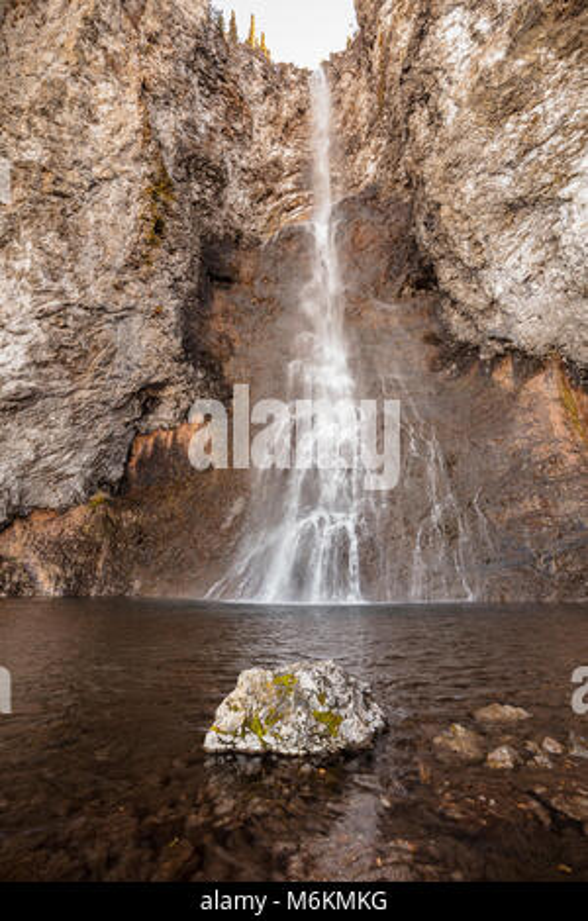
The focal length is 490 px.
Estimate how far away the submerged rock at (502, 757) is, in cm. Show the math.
Edge pixels: (486, 757), (519, 757)
Real size ≈ 23.8 cm
Size in the image = 519 - 486 = 33 px
Depth = focal length · real size / size in the image = 490 · 23.8 / 33 = 353.4 cm
